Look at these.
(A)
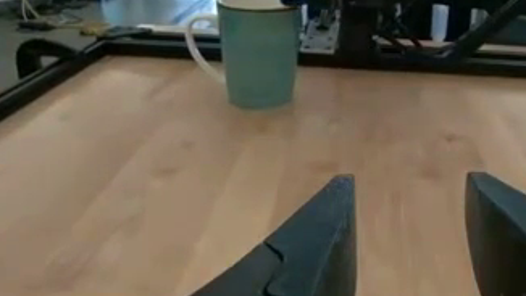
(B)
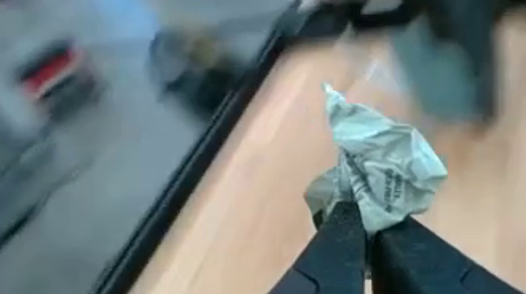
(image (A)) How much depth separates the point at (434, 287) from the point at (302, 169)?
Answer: 146 mm farther.
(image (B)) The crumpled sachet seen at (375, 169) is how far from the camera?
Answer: About 99 mm from the camera.
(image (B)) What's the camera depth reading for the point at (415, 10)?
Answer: 209 mm from the camera.
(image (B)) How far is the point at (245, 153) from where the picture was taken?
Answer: Looks like 545 mm.
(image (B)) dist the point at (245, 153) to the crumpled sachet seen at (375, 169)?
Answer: The distance is about 448 mm.
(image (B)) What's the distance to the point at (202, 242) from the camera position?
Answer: 474 mm from the camera.
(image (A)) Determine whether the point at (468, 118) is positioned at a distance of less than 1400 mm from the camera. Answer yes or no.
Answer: Yes.
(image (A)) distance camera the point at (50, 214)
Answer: It's roughly 431 mm from the lens.
